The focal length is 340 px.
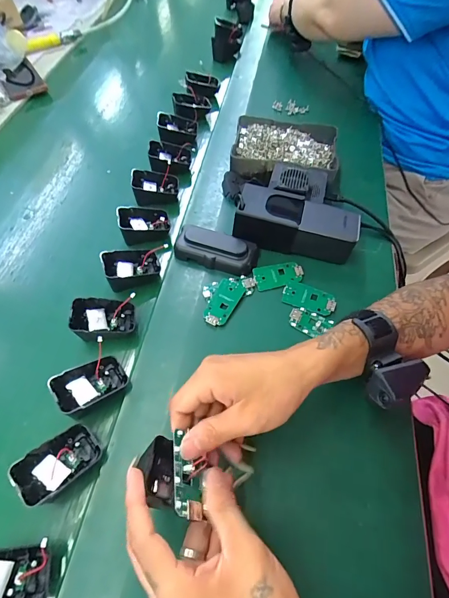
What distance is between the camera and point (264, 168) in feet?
1.672

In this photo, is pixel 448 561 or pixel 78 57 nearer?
pixel 448 561

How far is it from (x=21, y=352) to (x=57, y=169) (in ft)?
1.115

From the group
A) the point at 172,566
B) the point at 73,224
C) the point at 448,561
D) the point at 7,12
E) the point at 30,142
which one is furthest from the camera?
the point at 7,12

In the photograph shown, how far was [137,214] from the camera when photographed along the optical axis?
18.72 inches

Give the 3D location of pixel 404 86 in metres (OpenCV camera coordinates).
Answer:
(0.324, -0.382, 0.611)

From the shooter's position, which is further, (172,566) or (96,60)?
(96,60)

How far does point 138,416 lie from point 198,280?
17.6 centimetres

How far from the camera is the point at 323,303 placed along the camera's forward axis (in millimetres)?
417

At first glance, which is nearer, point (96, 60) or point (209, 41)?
point (209, 41)

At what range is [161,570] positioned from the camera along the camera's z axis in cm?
20.4

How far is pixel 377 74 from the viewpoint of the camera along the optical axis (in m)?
0.631

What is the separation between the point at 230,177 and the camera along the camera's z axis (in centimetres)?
51.5

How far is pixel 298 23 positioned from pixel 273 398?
0.750m

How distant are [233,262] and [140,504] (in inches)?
11.22

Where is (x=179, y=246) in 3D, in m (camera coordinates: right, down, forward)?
(-0.059, -0.068, 0.443)

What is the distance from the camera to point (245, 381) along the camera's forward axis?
0.267 meters

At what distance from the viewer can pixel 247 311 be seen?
0.411 meters

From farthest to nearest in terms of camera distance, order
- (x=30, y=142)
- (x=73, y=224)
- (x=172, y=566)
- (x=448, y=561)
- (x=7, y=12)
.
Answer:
(x=7, y=12), (x=30, y=142), (x=73, y=224), (x=448, y=561), (x=172, y=566)

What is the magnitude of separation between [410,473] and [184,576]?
0.225 m

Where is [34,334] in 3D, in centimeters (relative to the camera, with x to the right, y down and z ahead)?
(-22.8, 4.3, 40.7)

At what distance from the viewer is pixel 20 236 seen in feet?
1.622

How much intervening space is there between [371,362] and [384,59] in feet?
1.896
